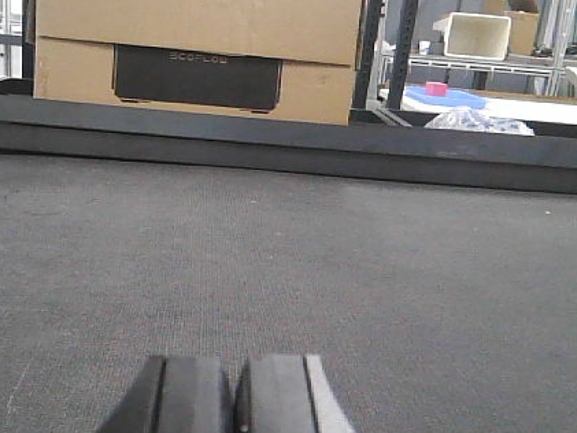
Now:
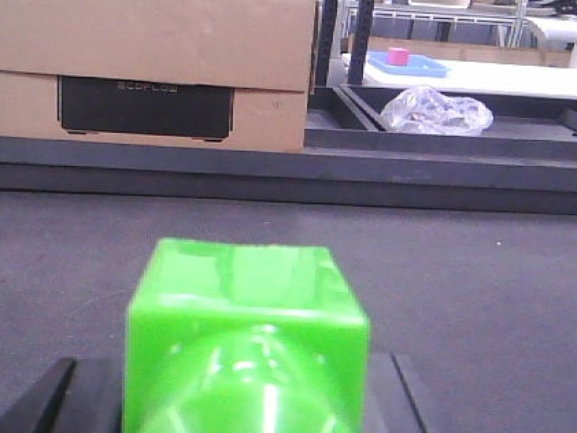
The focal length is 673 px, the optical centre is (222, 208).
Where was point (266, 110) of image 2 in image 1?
[313, 83]
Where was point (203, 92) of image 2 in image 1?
[252, 63]
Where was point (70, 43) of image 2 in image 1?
[127, 13]
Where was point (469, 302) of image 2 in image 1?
[520, 249]
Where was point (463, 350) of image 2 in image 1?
[516, 280]
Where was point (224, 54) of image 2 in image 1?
[273, 26]
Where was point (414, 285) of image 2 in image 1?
[463, 236]
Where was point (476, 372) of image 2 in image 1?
[530, 296]
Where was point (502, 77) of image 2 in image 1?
[542, 110]
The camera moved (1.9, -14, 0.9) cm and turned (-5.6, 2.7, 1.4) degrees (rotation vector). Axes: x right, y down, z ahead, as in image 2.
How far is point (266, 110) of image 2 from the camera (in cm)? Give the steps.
Same point in image 1: (313, 83)
Lens distortion: small
Corrected for the turn = (313, 83) rotated by (5.6, -2.7, -1.4) degrees = (279, 12)
Disparity in y = 12 - 110 = -98 px
Pixels from centre = 12 - 208 = -196 px
Depth = (focal length * move down - pixels from centre * move ahead) / disparity = (673 * (-14) - (-196) * 0.9) / (-98) = (-9422 - (-176.4)) / (-98) = -9245.6 / (-98) = 94.3 cm
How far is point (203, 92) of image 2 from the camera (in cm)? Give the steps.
Same point in image 1: (252, 63)
Lens distortion: small
Corrected for the turn = (252, 63) rotated by (5.6, -2.7, -1.4) degrees = (216, -8)
Disparity in y = -8 - 92 = -100 px
Pixels from centre = -8 - 208 = -216 px
Depth = (focal length * move down - pixels from centre * move ahead) / disparity = (673 * (-14) - (-216) * 0.9) / (-100) = (-9422 - (-194.4)) / (-100) = -9227.6 / (-100) = 92.3 cm
